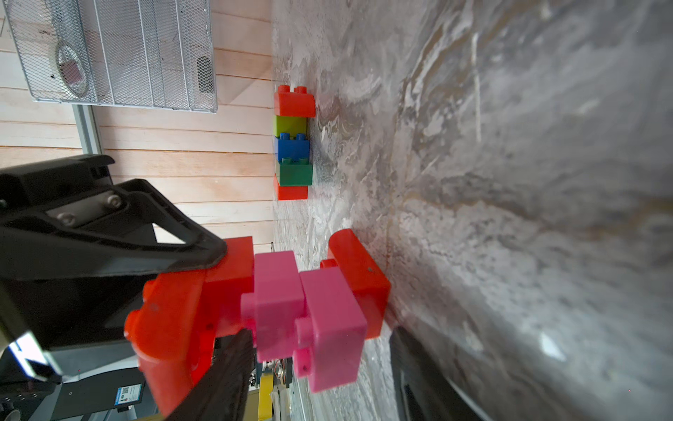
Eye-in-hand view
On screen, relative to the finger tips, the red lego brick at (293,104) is higher.
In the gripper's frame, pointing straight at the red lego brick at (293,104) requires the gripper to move up.
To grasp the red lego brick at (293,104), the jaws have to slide left.
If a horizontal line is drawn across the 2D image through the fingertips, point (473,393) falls below it.
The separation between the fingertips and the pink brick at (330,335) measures 1.6 cm.
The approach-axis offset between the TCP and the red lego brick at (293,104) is 16.1 cm.
